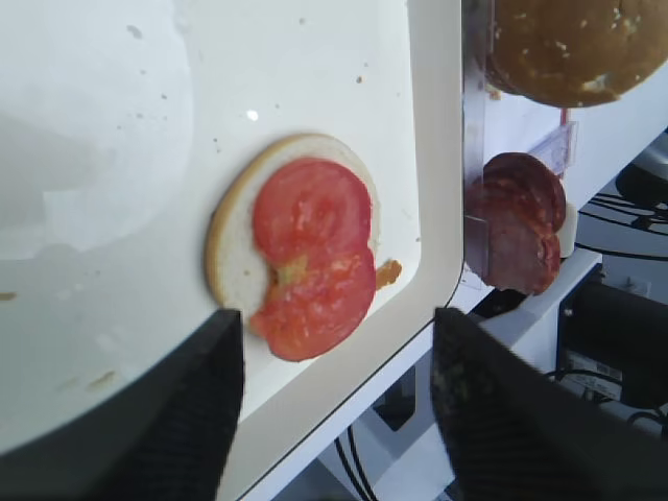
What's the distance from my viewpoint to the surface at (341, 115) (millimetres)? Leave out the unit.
228
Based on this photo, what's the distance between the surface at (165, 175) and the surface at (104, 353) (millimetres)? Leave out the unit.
66
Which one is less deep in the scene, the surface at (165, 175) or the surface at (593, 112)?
surface at (165, 175)
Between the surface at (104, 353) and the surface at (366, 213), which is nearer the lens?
surface at (104, 353)
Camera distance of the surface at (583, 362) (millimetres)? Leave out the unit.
452
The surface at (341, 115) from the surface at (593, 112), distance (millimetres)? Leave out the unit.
304
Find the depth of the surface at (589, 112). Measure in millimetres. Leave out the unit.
431
